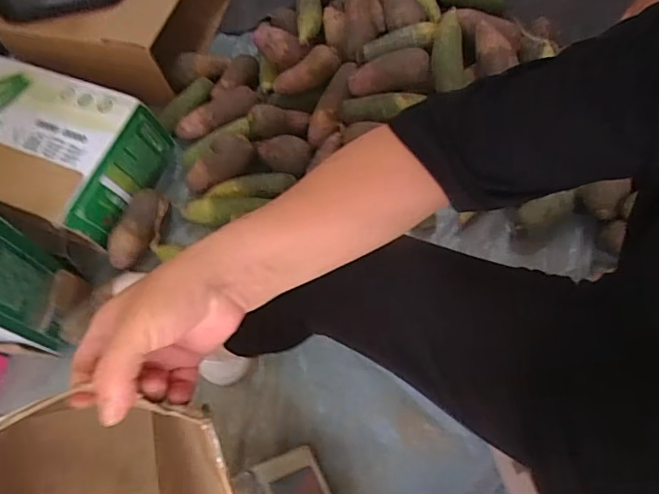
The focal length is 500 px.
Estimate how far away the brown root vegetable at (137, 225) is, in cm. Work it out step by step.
Opposite edges: (158, 193), (114, 268)
Real size ≈ 16.0 cm
Size in pixels = √((158 − 114)² + (268 − 193)²) = 87 px
Depth = focal length × real size ÷ size in pixels = 500 × 16.0 ÷ 87 = 92.0 cm
